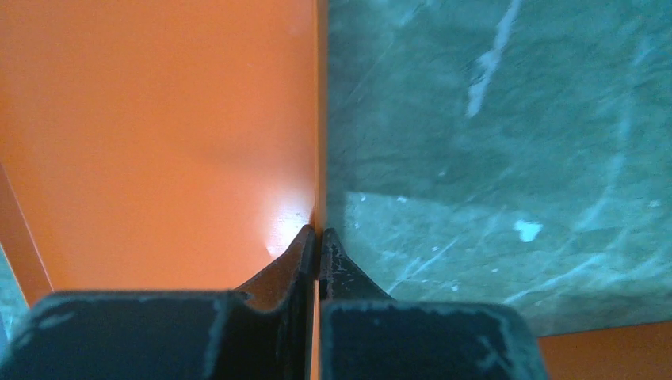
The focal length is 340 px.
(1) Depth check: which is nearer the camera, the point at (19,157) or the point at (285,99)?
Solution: the point at (285,99)
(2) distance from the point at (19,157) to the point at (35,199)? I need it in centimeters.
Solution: ~2.6 cm
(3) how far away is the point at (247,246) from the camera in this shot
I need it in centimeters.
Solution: ~18.9 cm
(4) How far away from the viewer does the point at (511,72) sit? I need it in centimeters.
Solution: ~14.2 cm
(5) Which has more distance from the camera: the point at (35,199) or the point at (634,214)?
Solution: the point at (35,199)
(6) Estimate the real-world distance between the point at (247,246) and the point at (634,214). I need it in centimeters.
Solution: ~19.1 cm
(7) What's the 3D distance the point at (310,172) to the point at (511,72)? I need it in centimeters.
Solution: ~9.9 cm
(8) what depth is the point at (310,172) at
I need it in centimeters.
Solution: ~16.7 cm
